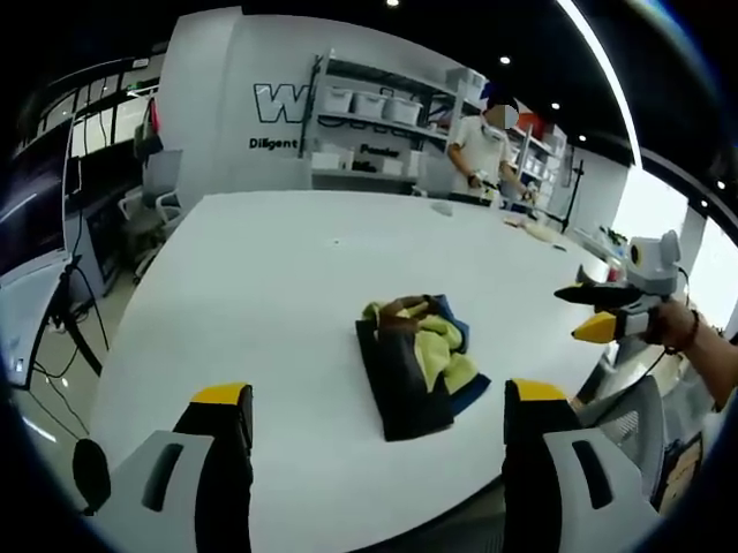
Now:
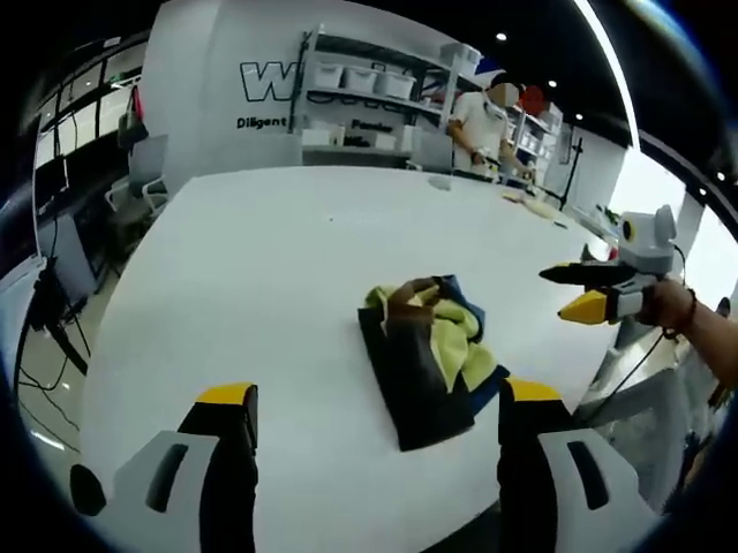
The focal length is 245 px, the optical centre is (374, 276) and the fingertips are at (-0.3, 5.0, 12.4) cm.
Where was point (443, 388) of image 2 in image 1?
[423, 388]
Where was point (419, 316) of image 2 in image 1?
[404, 325]
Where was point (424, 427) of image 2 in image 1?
[408, 423]
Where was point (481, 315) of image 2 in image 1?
[465, 329]
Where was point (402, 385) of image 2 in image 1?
[389, 384]
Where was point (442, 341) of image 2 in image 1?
[425, 348]
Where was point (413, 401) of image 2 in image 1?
[398, 398]
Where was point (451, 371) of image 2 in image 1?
[431, 373]
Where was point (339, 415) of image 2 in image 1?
[334, 410]
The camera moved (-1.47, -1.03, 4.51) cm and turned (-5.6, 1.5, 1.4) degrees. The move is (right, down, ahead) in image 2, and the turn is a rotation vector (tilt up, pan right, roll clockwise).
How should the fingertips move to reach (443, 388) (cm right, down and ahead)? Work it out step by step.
Same point in image 1: (423, 388)
Lens distortion: small
With the camera's turn undone = (423, 388) rotated by (5.6, -1.5, -1.4) degrees = (417, 359)
Disparity in y = 359 - 388 = -29 px
Pixels from centre = 359 - 276 = 83 px
Depth = (focal length * move down - pixels from centre * move ahead) / disparity = (245 * (-1.03) - 83 * 4.51) / (-29) = (-252.35 - 374.33) / (-29) = -626.68 / (-29) = 21.6 cm
Right of the camera ≈ 6.8 cm
Down from the camera ≈ 11.0 cm
Offset = (right, down, depth) - fingertips = (6.8, 11.0, 21.6) - (-0.3, 5.0, 12.4) = (7.1, 6.0, 9.2) cm
Would closing now pinch that exact spot? no
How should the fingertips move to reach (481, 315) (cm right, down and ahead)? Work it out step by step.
Same point in image 1: (465, 329)
Lens distortion: small
With the camera's turn undone = (465, 329) rotated by (5.6, -1.5, -1.4) degrees = (457, 302)
Disparity in x = 457 - 481 = -24 px
Pixels from centre = 457 - 374 = 83 px
Depth = (focal length * move right - pixels from centre * move ahead) / disparity = (245 * (-1.47) - 83 * 4.51) / (-24) = (-360.15 - 374.33) / (-24) = -734.48 / (-24) = 30.6 cm
Right of the camera ≈ 14.4 cm
Down from the camera ≈ 5.2 cm
Offset = (right, down, depth) - fingertips = (14.4, 5.2, 30.6) - (-0.3, 5.0, 12.4) = (14.7, 0.2, 18.2) cm
Would closing now pinch that exact spot? no
